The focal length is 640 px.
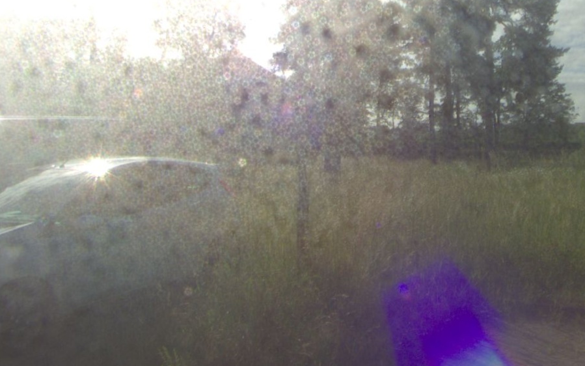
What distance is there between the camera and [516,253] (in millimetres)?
7013

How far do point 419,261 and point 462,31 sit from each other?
4142 cm

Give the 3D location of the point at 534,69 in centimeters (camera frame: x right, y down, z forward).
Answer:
(1705, -767, 4366)

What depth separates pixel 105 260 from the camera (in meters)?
5.87

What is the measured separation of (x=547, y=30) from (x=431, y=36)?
13.2 metres

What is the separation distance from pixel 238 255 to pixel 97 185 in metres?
1.57

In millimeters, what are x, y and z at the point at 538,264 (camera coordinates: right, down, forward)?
(2664, 842, 6793)

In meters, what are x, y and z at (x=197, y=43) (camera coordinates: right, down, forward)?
(-10.34, -14.76, 70.69)

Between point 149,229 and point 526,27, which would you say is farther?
point 526,27

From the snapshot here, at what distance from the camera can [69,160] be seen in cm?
661

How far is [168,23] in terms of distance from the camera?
6727cm

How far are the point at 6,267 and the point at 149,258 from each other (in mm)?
1438

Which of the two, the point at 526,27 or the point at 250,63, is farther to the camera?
the point at 250,63

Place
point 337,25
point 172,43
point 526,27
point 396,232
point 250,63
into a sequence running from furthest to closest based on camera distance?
point 172,43
point 250,63
point 526,27
point 337,25
point 396,232

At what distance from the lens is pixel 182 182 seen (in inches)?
286

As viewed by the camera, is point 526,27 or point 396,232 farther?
point 526,27

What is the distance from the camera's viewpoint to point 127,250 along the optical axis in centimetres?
609

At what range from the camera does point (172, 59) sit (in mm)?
72039

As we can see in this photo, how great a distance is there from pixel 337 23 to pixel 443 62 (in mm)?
42039

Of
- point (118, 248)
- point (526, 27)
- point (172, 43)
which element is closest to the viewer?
point (118, 248)

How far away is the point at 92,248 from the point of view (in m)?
5.76

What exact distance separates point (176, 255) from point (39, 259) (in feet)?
5.13

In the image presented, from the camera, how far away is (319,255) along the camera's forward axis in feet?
19.0
